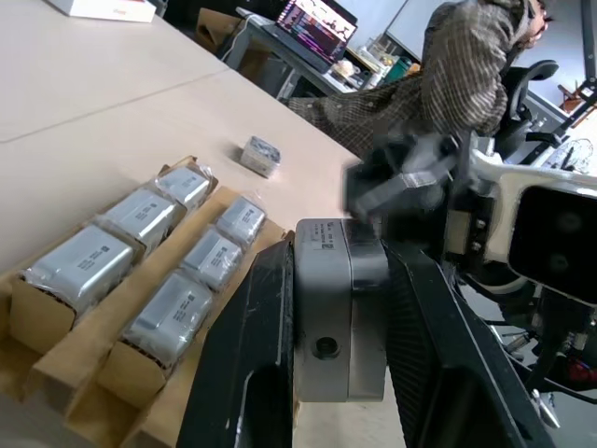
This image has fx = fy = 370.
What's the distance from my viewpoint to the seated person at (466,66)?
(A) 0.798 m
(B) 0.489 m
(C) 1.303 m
A
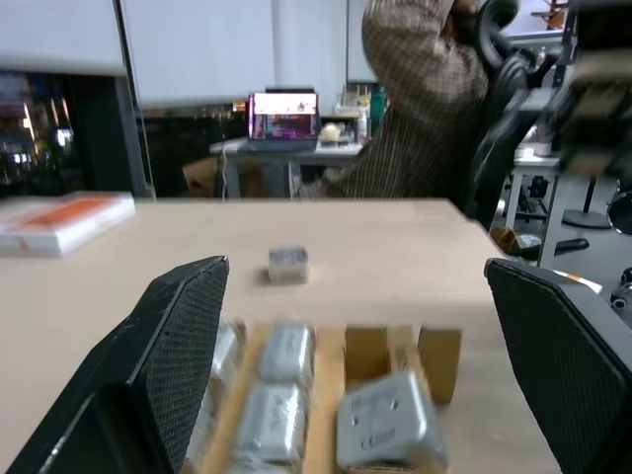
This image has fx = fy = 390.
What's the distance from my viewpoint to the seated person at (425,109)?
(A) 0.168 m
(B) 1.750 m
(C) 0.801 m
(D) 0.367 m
C
